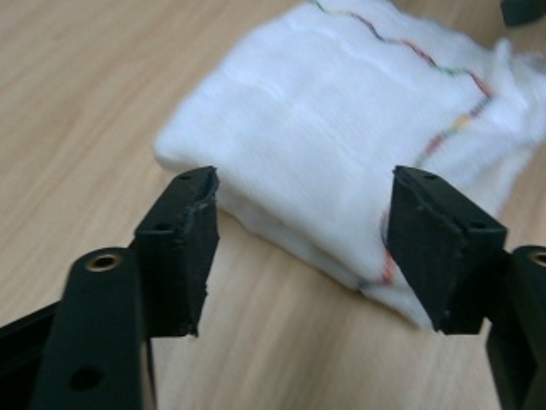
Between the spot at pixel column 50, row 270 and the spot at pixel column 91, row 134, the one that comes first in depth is the spot at pixel column 50, row 270.
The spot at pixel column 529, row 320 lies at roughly 6 centimetres from the camera.
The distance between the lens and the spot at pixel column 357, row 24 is 18 centimetres.
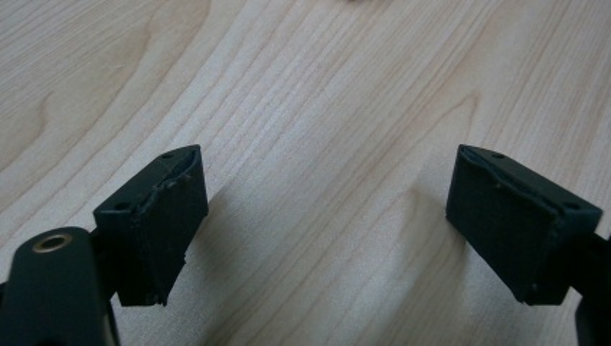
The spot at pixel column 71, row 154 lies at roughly 11 centimetres from the camera.
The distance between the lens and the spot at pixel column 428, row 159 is 11 centimetres.
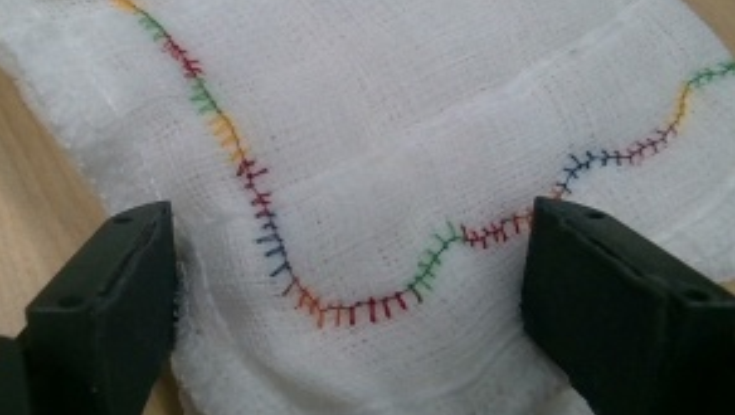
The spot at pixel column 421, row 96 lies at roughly 10 centimetres from the camera.
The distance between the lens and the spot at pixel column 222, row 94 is 10 centimetres.
